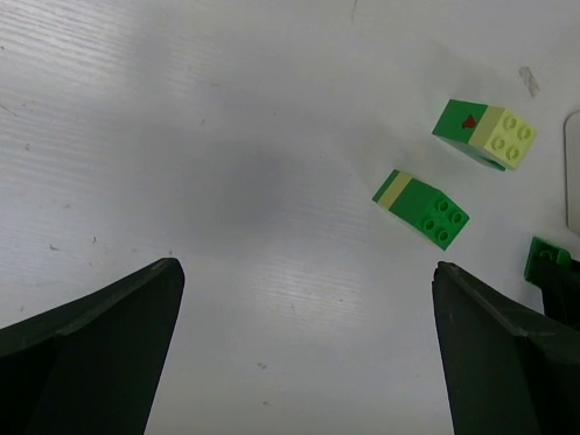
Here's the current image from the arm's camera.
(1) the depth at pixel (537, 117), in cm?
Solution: 39.7 cm or so.
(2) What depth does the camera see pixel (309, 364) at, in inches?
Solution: It's about 16.2 in away.
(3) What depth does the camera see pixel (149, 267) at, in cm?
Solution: It's 13.7 cm away.
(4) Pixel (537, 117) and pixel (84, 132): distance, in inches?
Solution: I get 14.5 in.
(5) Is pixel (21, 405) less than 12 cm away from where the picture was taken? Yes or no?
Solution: Yes.
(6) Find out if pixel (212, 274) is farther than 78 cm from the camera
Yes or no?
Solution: No.
